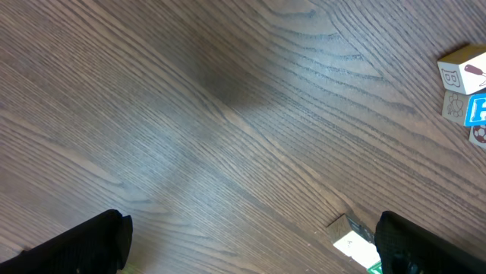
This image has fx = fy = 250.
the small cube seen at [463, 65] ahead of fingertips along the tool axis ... 142 millimetres
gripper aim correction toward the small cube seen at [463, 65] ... right: 186 millimetres and up: 36 millimetres
